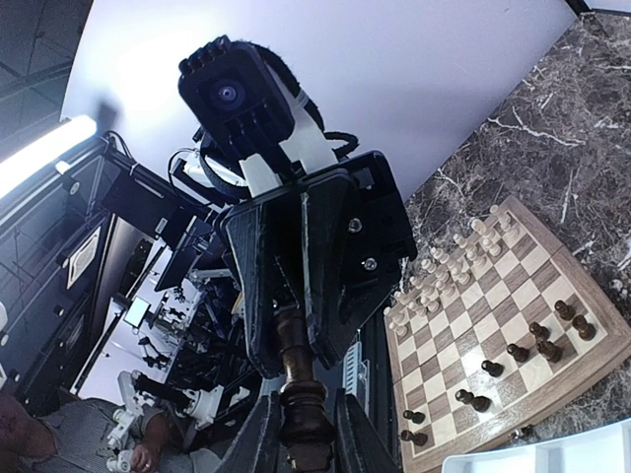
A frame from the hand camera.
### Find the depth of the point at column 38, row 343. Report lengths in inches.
123.4 inches

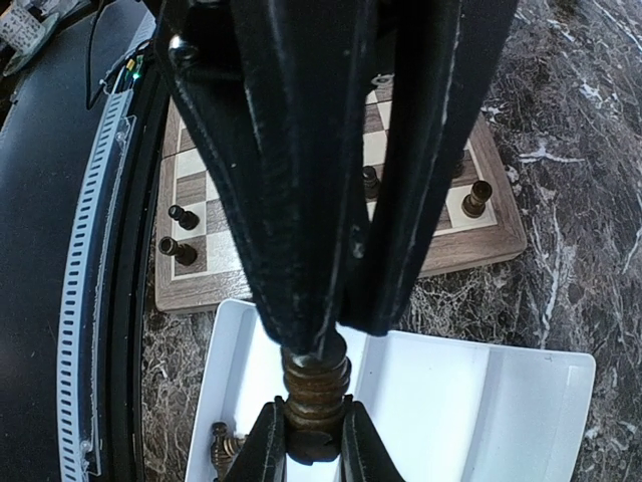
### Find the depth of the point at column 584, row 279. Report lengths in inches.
8.4 inches

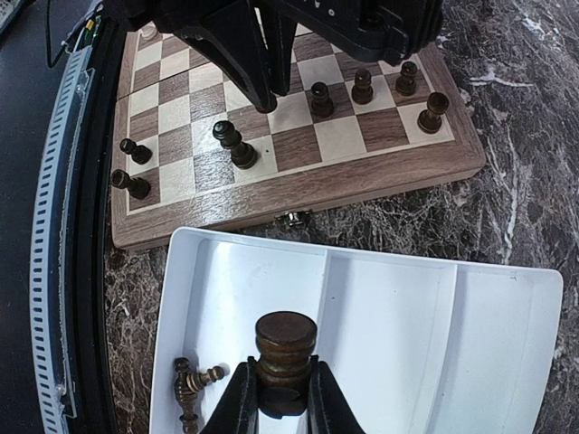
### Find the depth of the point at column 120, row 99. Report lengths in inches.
10.0 inches

